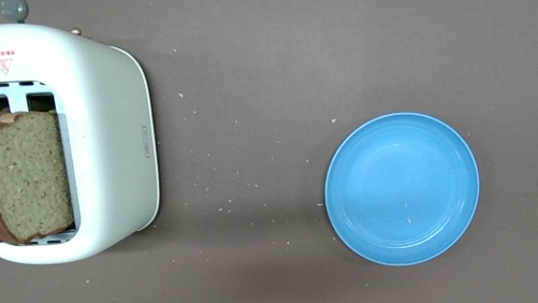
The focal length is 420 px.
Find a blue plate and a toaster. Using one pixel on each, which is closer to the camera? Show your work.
Blue plate: at (403, 184), depth: about 54.7 cm
Toaster: at (23, 67), depth: about 36.3 cm
Comparison: 36.3 < 54.7
Answer: toaster
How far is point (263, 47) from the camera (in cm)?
51.6
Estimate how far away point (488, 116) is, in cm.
53.7
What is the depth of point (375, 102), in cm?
53.1
